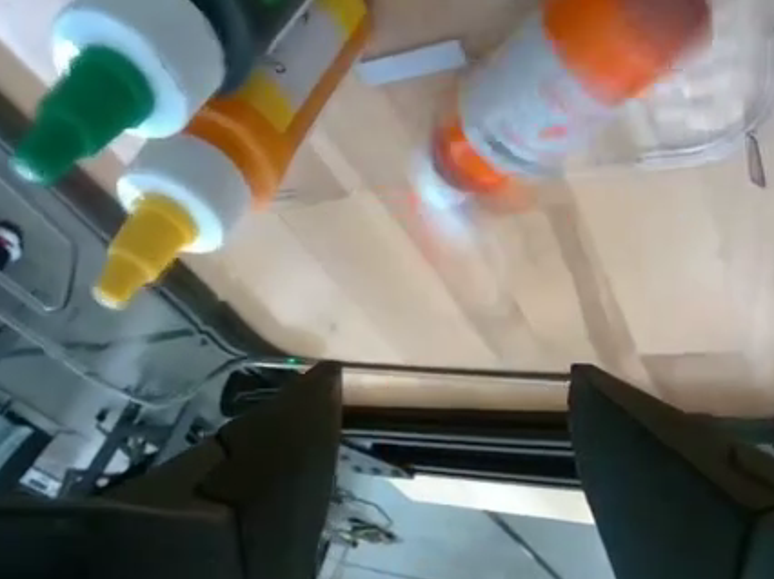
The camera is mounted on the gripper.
Q1. Which side of the green-capped bottle located at (109,62) do I nudge, left or right, so it ends up farther from the middle of the image?
A1. Right.

Q2. In a left-right flipped copy of this picture, which side would the small orange-capped bottle located at (575,62) be on relative to the green-capped bottle located at (109,62), right or left?
A2. Left.

Q3. If the small orange-capped bottle located at (575,62) were knocked straight sideways toward the farther of the photo's left and right edges, which edge would it head for, left or right?
A3. Left.

